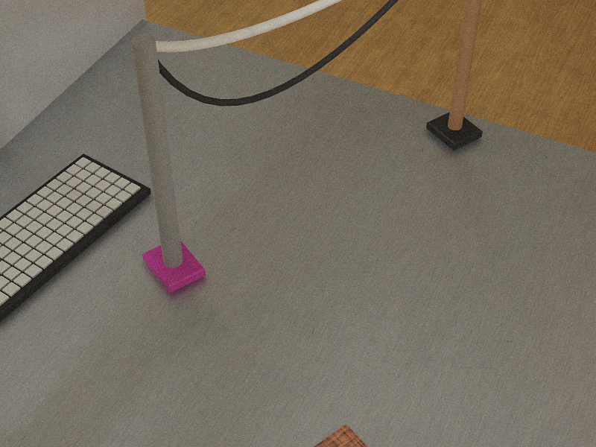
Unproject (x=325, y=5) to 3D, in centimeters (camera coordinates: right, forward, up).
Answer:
(3.2, 111.0, 25.6)

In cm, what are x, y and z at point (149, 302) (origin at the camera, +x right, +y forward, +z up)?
(-18.9, 120.5, -10.1)

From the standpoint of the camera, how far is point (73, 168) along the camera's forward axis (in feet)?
4.459

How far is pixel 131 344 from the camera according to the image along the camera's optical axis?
45.62 inches

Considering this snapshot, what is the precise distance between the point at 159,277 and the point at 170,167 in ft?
0.579

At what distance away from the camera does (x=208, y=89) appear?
1.518 m

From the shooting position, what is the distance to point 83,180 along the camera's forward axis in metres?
1.344

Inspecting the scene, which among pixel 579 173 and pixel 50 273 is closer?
pixel 50 273

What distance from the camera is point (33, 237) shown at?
4.143 feet

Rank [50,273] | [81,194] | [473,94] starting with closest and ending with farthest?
[50,273]
[81,194]
[473,94]

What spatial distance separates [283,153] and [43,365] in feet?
1.574

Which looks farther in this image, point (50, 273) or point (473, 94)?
point (473, 94)

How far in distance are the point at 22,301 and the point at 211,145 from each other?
37.8 centimetres

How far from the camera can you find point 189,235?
4.232 feet

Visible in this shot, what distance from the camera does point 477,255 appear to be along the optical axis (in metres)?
1.265

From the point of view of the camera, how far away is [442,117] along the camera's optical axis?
4.744ft

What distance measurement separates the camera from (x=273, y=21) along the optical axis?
1.081 metres

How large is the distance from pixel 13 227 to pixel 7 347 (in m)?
0.192

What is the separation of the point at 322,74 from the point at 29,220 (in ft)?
1.770

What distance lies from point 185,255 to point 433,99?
150.9cm

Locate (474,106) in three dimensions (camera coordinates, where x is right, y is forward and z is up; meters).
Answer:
(0.482, 2.586, 0.321)

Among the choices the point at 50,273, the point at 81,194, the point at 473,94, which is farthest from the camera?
the point at 473,94
